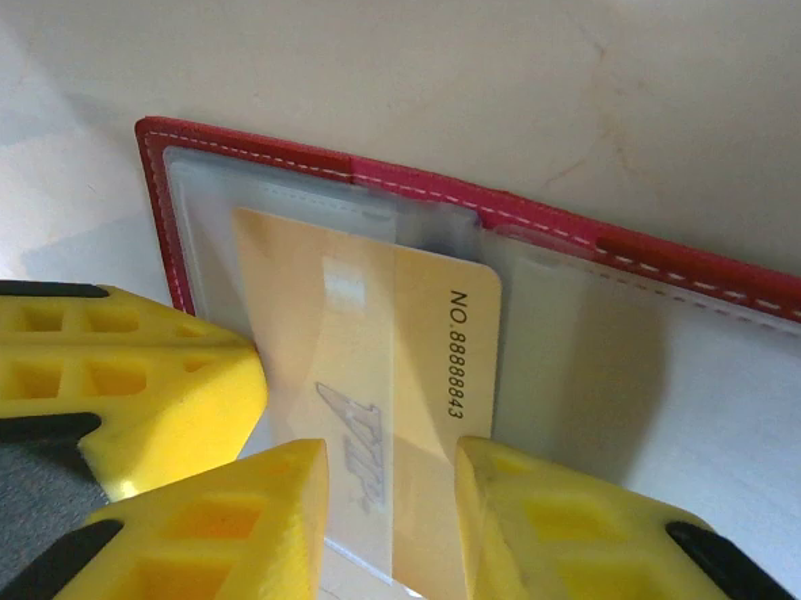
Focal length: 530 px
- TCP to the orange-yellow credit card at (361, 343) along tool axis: 1.3 cm.
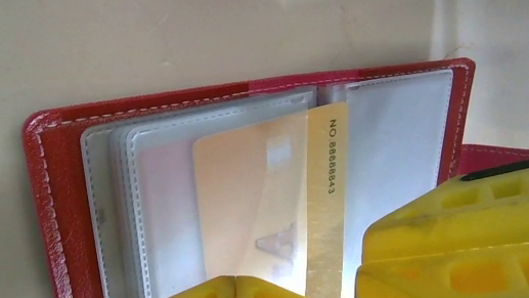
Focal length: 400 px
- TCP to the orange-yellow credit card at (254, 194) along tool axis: 2.5 cm.
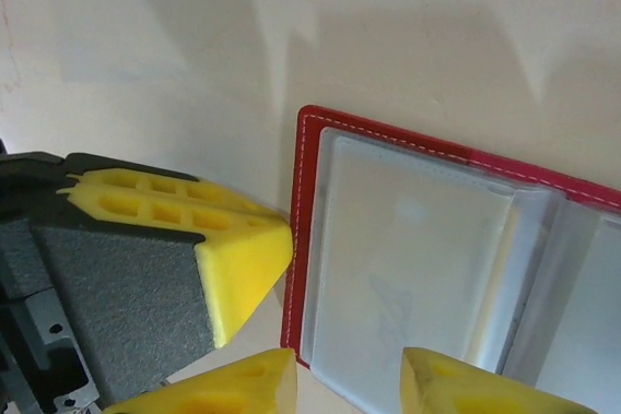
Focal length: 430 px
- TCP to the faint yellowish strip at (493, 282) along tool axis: 2.1 cm.
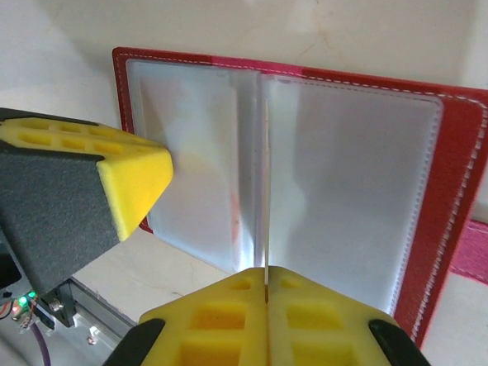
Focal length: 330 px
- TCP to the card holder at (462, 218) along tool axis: 1.4 cm.
